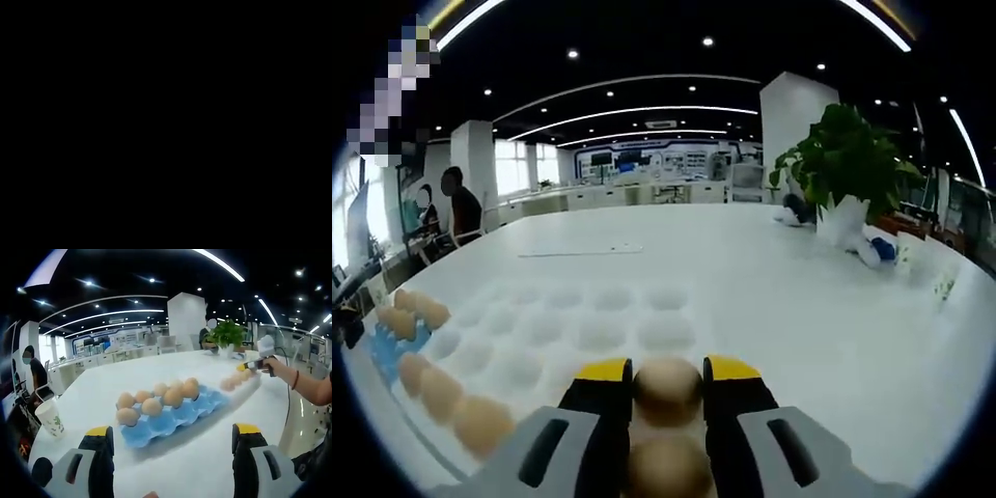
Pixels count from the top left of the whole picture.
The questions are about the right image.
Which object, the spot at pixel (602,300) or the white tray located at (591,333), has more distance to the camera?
The spot at pixel (602,300).

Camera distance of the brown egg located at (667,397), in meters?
About 0.087 meters.

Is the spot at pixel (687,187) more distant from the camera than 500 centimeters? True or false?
False.

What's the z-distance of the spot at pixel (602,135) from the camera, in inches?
About 206.9 inches.

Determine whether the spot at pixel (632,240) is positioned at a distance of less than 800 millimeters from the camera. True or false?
True.

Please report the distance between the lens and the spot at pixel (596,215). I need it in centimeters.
About 82.2 centimeters.

